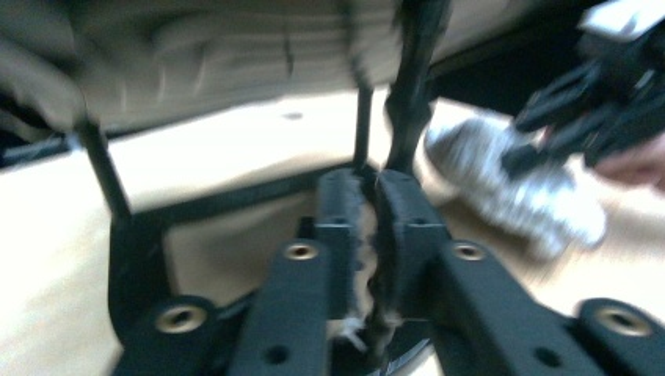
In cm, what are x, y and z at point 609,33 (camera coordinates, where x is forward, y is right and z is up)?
(22.1, 18.1, 10.1)

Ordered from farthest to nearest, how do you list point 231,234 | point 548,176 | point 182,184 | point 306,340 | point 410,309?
point 182,184 > point 231,234 > point 548,176 > point 410,309 > point 306,340

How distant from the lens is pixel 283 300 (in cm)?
6.1

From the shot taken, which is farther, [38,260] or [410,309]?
[38,260]

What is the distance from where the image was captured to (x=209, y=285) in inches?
10.00

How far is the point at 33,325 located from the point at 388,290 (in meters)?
0.261

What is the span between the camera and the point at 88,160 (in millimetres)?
415

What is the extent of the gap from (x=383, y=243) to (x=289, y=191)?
0.899 feet

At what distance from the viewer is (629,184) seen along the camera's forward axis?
287 millimetres

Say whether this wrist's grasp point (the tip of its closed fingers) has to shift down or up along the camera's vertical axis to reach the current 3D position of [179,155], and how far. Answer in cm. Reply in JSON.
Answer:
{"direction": "up", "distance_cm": 4.9}

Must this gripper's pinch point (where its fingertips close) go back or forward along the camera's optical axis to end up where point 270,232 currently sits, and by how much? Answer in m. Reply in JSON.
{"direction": "forward", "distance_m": 0.193}

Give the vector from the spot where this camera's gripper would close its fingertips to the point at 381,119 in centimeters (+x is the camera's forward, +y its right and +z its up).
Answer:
(42.2, 6.8, 11.6)

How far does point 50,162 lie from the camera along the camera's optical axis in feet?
1.349

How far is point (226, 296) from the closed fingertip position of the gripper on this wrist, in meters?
0.172

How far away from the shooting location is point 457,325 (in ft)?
0.213

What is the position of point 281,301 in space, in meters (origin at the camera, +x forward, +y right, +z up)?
(0.060, -0.009, -0.020)

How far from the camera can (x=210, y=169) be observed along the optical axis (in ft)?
1.307

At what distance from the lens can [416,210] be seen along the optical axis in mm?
85

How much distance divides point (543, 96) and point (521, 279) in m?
0.157

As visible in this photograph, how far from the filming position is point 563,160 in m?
0.250

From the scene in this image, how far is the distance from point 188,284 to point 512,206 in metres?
0.251

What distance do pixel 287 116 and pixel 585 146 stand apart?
1.328 ft

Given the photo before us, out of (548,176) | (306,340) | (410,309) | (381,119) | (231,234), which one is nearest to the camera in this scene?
(306,340)

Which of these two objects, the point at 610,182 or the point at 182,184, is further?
the point at 182,184

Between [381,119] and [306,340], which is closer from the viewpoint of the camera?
[306,340]

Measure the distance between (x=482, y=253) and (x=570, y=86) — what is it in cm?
27.2

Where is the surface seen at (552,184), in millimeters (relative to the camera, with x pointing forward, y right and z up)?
(253, 165, 3)
